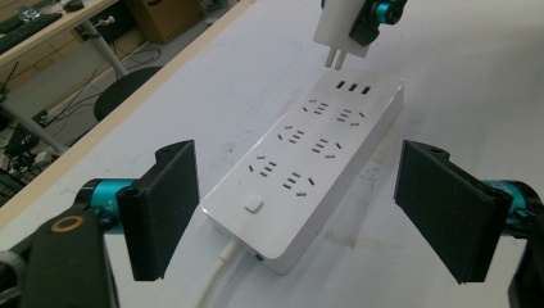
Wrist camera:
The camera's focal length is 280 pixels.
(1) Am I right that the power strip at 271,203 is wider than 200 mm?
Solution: No
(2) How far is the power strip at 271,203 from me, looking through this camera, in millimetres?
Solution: 215
